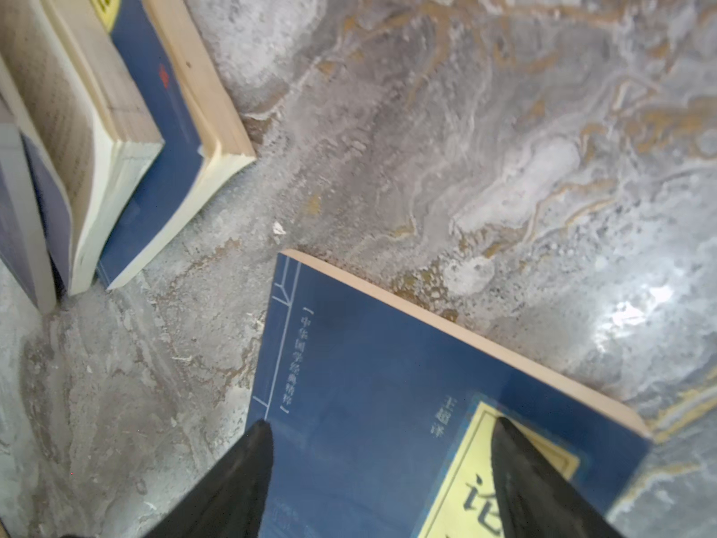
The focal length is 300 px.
If the top book at (53, 62) were spun around to face directly away from the navy book at (384, 393), which side of the picture would it be facing, left or right? Left.
Suppose the robot is aiming for the top book at (53, 62) but is positioned above the yellow title label at (465, 510) by mistake. To fix this, should it move left or right? Left.
If you swept your eyes up from the bottom edge of the picture, which of the yellow title label at (465, 510) or the navy book at (384, 393) would you come to first? The yellow title label.
